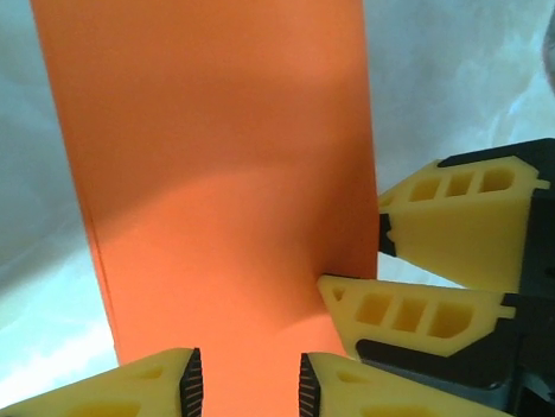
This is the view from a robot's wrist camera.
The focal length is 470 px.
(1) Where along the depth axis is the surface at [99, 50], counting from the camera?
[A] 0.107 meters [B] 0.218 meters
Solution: [A] 0.107 meters
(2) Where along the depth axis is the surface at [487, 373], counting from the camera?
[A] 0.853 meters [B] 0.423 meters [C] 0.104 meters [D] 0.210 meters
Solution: [C] 0.104 meters
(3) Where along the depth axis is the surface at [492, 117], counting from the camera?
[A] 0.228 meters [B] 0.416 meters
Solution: [A] 0.228 meters
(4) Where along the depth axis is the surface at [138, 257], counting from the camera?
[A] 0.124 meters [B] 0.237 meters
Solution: [A] 0.124 meters
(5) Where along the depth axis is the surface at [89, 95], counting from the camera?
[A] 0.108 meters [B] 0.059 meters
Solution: [A] 0.108 meters
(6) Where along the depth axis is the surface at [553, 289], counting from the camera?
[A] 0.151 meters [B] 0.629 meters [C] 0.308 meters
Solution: [A] 0.151 meters
